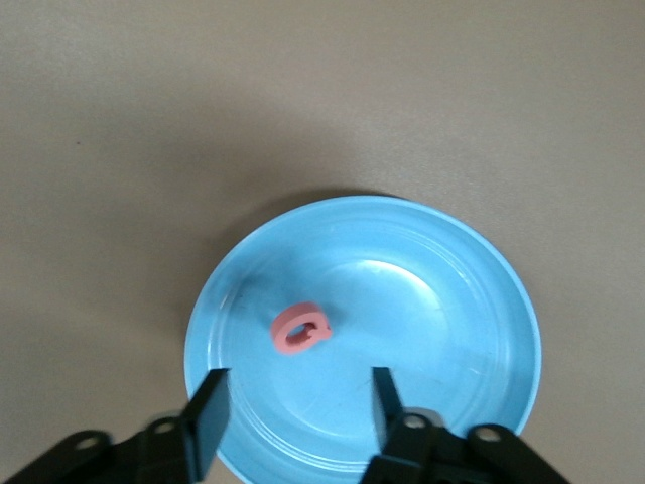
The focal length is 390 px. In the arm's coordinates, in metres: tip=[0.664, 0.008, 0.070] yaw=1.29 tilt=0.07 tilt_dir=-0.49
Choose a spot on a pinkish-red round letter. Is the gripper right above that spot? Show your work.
Pinkish-red round letter: at (299, 329)
Spot straight below the gripper: (306, 327)
Error right in the image ~ -0.004 m
Error up in the image ~ -0.003 m
Image right, in the arm's axes = (cos(yaw), sin(yaw)) = (cos(1.29), sin(1.29)) = (0.277, 0.961)
Image up, in the arm's axes = (-sin(yaw), cos(yaw)) = (-0.961, 0.277)
Move = error right * image right + error up * image up = -0.004 * (0.277, 0.961) + (-0.003) * (-0.961, 0.277) = (0.002, -0.005) m
New position = tip + move = (0.664, 0.008) + (0.002, -0.005) = (0.666, 0.003) m
Distance to move = sqrt(0.002**2 + (-0.005)**2) = 0.005 m
Lined up (within 0.02 m)? 0.005 < 0.02, so yes
